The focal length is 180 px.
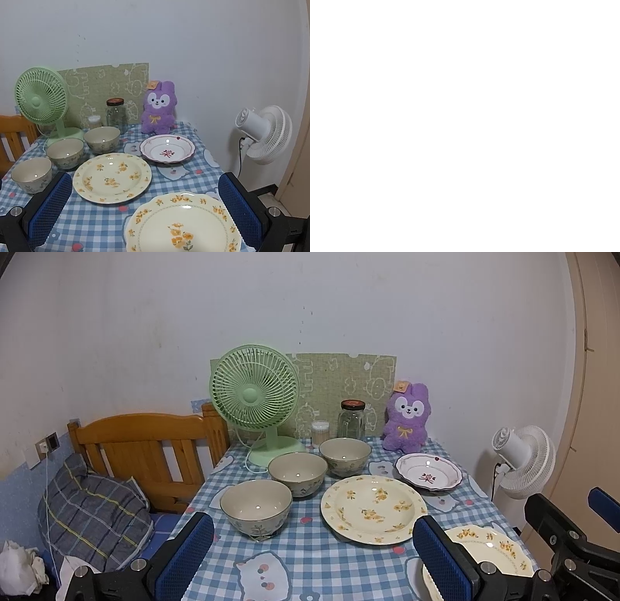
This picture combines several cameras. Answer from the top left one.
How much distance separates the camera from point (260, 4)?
0.652m

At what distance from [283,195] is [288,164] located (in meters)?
0.261

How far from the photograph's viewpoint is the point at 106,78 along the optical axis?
2.361ft

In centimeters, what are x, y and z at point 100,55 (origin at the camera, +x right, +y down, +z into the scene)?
(-22.6, -29.6, 67.6)

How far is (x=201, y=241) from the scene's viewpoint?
27.6 cm

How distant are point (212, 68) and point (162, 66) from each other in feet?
0.789

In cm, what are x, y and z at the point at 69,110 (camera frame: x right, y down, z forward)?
(-39.3, -7.2, 74.6)

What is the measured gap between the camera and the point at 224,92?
822 mm

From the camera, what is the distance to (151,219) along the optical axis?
12.73 inches

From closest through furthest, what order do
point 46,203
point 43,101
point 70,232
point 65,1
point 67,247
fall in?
point 46,203
point 67,247
point 70,232
point 43,101
point 65,1

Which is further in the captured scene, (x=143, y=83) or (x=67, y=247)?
(x=143, y=83)

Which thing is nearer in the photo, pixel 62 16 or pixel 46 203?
pixel 46 203

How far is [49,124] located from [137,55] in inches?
17.72

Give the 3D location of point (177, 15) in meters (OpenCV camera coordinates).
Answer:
(0.103, -0.474, 0.650)

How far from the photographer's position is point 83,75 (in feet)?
2.290

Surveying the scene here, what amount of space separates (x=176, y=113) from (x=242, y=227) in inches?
30.27

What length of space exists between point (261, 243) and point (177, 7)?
809mm

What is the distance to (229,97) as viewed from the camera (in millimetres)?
837

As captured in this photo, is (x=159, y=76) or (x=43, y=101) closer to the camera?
(x=43, y=101)

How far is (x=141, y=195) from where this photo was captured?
0.408 meters

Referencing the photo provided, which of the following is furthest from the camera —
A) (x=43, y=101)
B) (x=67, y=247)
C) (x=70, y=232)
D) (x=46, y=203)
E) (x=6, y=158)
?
(x=6, y=158)

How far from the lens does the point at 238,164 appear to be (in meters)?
1.071

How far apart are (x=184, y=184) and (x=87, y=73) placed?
23.09 inches
